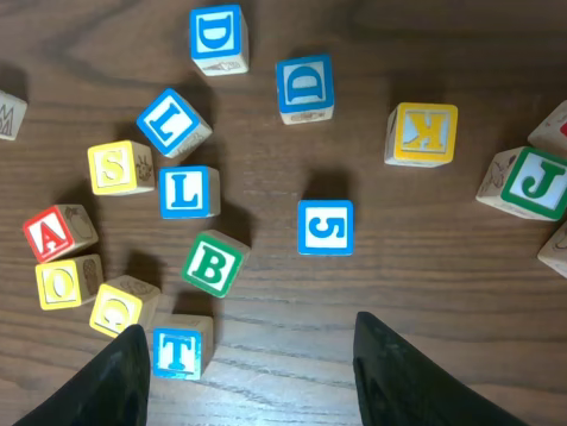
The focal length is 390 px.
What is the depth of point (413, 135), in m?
0.204
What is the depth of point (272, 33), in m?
0.247
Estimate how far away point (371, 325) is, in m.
0.085
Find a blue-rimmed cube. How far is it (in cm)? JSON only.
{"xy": [303, 73], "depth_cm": 21.4}
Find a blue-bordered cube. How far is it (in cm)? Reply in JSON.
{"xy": [327, 215], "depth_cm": 21.3}
